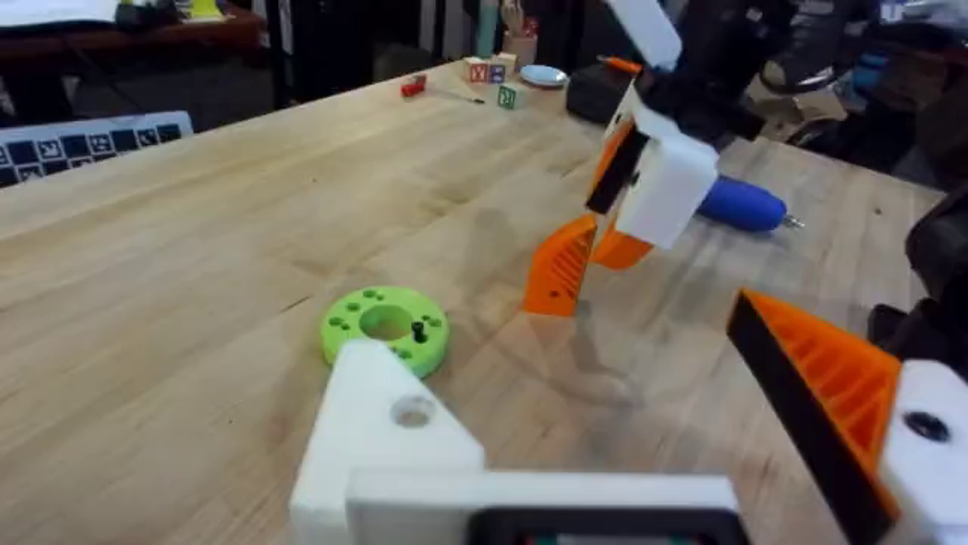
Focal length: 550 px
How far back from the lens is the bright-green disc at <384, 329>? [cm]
40.4 cm

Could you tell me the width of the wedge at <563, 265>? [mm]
42 mm

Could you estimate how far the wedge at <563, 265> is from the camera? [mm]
419 mm

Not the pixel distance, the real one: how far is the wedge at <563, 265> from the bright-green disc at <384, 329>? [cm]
14.2 cm

